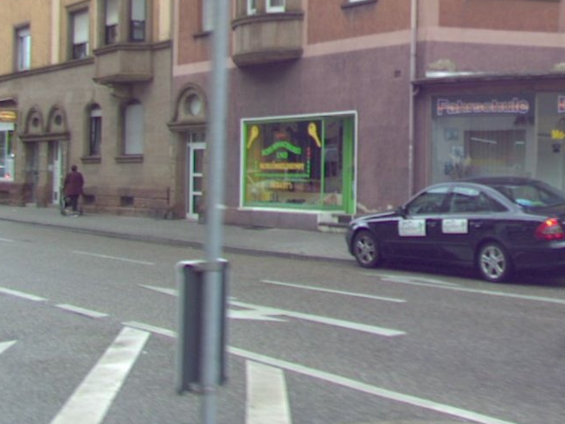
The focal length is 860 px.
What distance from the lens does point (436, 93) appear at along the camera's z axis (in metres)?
16.7

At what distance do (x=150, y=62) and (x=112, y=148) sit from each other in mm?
3532

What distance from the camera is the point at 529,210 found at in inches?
461

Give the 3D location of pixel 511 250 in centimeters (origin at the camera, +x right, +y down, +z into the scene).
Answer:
(313, 54, 1156)

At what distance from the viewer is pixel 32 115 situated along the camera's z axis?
34.1 meters

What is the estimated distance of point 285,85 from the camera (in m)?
21.0

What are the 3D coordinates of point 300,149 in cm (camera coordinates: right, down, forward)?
(58, -177, 2548)

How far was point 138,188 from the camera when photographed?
89.5 ft

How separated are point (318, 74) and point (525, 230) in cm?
938

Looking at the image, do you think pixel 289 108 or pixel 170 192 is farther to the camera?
pixel 170 192

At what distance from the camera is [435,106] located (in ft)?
54.7

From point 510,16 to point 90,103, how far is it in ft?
55.5

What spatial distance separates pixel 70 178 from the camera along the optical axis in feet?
94.8

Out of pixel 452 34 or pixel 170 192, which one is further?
pixel 170 192

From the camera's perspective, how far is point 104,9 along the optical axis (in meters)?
27.8

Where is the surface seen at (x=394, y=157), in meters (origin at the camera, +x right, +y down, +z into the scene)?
(2.32, -1.08, 17.87)

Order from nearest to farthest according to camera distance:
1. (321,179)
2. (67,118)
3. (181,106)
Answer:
(321,179), (181,106), (67,118)

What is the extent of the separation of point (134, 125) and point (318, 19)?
982 cm

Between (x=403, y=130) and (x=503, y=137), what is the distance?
6.89 ft

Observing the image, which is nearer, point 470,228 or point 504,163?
point 470,228

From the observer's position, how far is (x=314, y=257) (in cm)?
1687

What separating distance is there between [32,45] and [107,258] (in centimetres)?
1882

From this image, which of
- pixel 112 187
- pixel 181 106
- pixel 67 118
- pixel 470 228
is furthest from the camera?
pixel 67 118
